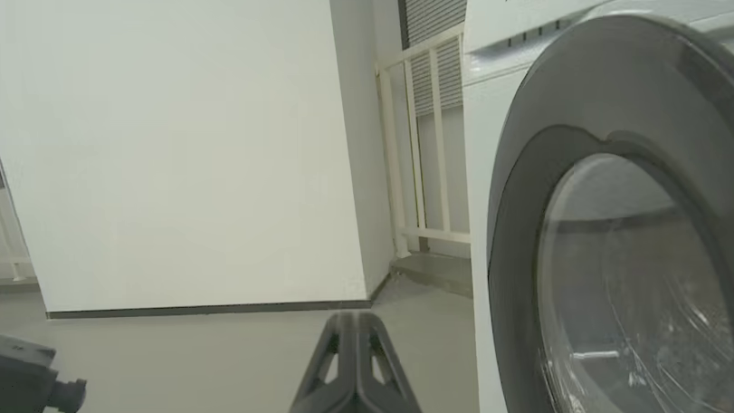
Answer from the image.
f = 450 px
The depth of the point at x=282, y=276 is 70.1in.
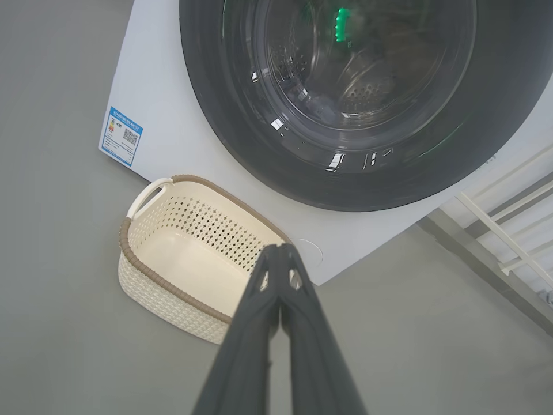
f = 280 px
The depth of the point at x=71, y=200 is 19.7in.
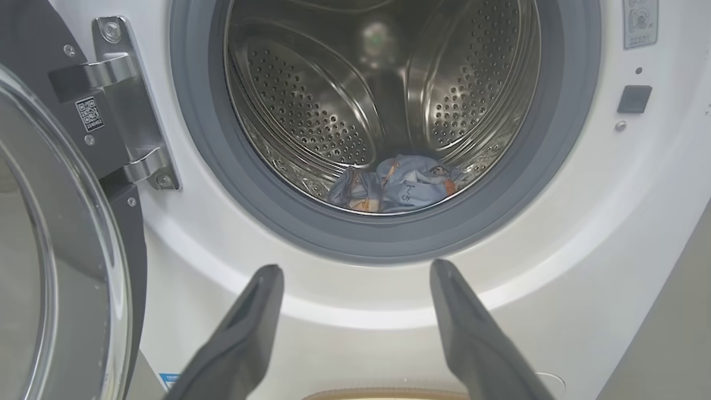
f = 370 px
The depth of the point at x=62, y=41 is 8.8in.
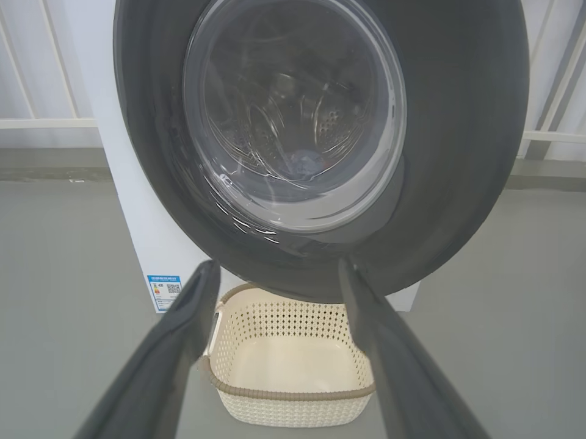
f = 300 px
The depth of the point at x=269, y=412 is 16.5in.
